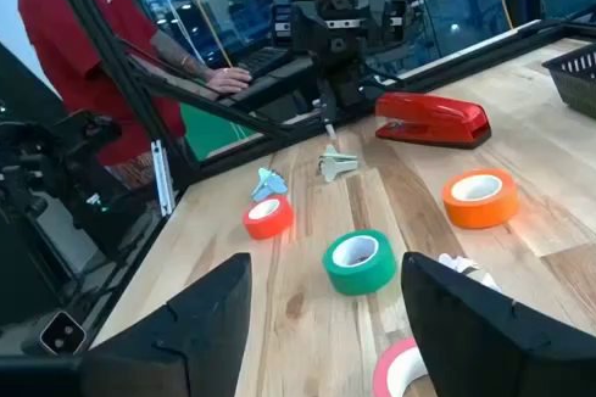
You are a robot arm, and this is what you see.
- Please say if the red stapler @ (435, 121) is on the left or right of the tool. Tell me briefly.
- The red stapler @ (435, 121) is positioned to the gripper's right.
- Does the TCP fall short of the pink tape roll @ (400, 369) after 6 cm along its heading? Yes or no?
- yes
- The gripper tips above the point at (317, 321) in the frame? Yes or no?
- Yes.
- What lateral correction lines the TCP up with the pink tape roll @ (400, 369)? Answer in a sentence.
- Measured sideways from the fingers, the position of the pink tape roll @ (400, 369) is 5.3 cm to the right.
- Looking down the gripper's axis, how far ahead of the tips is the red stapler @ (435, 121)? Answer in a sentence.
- The forward offset of the red stapler @ (435, 121) from the gripper's fingertips along the approach axis is 40.6 cm.
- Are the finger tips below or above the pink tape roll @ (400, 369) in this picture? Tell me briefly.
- The finger tips appear above the pink tape roll @ (400, 369) in the picture.
